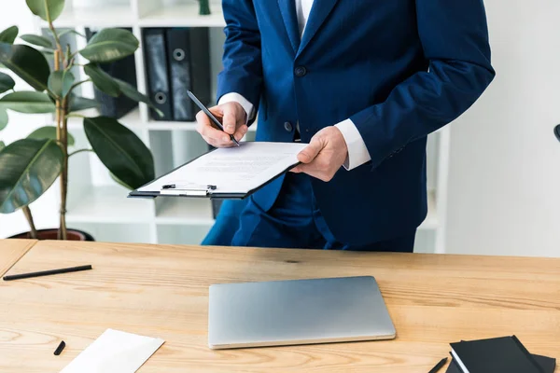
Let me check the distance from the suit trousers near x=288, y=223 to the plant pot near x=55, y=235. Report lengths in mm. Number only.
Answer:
1011
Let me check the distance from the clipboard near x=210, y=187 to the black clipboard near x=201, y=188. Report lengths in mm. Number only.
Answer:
16
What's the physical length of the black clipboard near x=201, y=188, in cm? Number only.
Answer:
29.2
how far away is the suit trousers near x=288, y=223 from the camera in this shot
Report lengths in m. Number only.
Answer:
2.217
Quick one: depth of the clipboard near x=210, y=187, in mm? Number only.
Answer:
1729
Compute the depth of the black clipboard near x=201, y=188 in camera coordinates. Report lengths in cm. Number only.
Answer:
172.8
